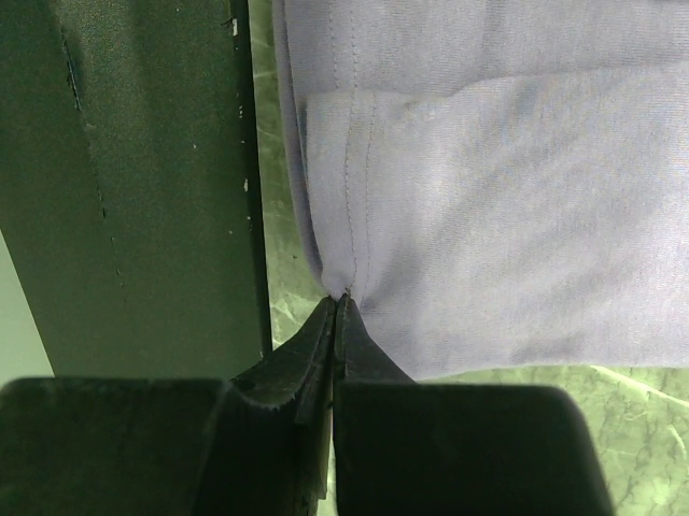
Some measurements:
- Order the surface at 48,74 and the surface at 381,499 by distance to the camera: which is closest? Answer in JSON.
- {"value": "surface at 381,499"}
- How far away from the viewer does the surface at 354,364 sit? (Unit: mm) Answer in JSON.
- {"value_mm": 88}
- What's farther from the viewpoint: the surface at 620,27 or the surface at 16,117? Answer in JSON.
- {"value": "surface at 16,117"}
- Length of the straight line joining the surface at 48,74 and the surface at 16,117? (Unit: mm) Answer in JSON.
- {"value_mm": 24}
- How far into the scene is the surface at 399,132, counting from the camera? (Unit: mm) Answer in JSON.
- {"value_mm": 138}
